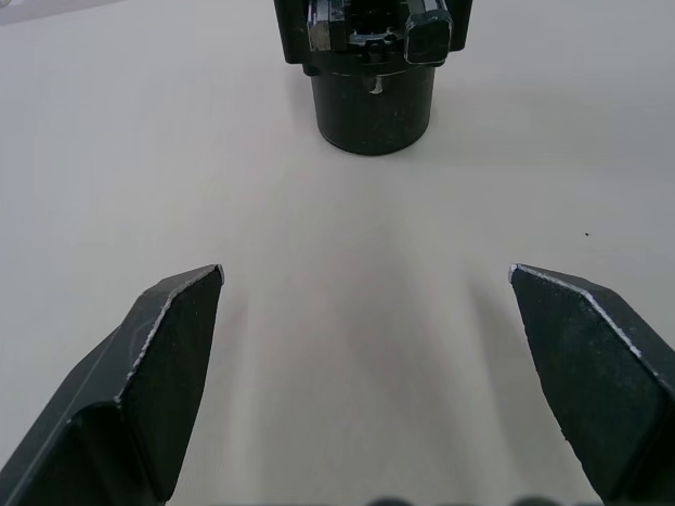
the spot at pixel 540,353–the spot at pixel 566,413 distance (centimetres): 1.3
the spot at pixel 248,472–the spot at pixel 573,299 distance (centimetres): 8.7
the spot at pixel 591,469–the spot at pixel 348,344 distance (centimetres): 6.9
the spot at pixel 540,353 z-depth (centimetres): 8.9
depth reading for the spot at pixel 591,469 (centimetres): 7.1
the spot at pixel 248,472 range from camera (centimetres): 10.9
